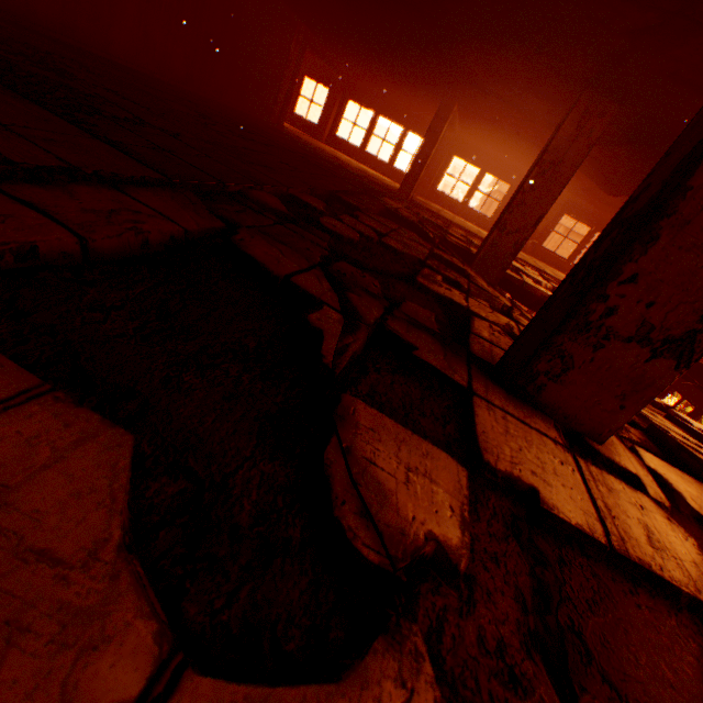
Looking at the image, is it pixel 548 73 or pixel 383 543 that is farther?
pixel 548 73

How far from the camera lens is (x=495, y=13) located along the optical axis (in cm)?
445

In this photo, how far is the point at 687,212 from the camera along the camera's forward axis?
143 centimetres

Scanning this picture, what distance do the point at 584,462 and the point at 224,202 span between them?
2.80m

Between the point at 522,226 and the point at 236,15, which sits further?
the point at 236,15

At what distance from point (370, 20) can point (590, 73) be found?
14.8 ft

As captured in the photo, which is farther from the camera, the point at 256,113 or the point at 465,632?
the point at 256,113

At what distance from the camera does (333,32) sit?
9172 mm

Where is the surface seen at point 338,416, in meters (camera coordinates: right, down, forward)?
(-0.04, 0.21, 1.12)

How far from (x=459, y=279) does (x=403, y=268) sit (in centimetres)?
81

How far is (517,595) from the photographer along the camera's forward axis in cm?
100

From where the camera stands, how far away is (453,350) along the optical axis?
2.07 metres

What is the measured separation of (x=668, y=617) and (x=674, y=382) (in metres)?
12.6

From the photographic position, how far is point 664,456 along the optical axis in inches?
93.0

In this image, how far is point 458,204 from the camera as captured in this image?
15.0 metres

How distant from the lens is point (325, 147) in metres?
13.7

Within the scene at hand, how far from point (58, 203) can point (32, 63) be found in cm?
320

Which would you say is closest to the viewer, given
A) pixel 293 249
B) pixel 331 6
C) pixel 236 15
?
pixel 293 249

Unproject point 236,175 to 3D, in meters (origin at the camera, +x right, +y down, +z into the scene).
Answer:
(-1.03, -1.58, 3.15)

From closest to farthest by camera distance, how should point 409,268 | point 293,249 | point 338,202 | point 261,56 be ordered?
point 293,249 < point 409,268 < point 338,202 < point 261,56

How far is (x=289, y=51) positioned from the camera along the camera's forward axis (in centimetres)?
1013

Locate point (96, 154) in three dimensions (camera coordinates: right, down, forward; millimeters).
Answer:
(-1466, -1132, 2018)

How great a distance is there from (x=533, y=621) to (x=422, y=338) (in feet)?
4.34
